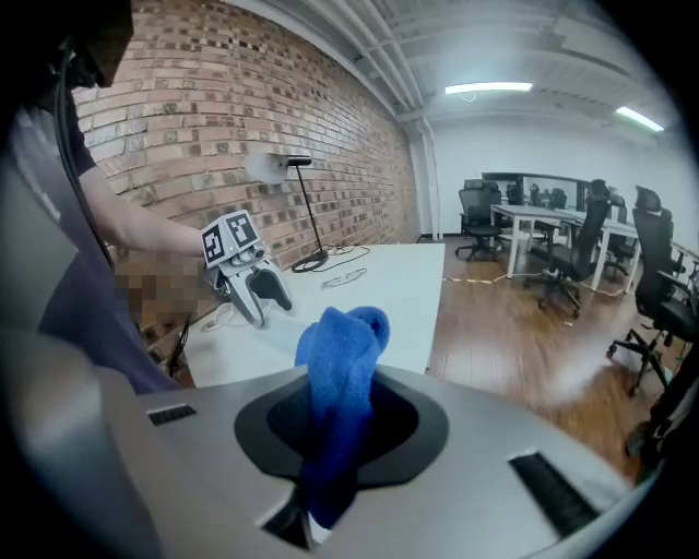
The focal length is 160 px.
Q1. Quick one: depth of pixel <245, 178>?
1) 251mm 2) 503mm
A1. 2

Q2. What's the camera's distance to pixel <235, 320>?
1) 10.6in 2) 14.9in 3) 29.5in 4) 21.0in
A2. 2

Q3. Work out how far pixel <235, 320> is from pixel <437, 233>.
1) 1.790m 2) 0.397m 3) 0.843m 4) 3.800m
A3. 4

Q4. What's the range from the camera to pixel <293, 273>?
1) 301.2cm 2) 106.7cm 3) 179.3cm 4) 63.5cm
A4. 4

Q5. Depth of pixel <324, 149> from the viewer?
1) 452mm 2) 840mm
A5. 2

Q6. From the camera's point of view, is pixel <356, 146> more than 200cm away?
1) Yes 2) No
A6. 2

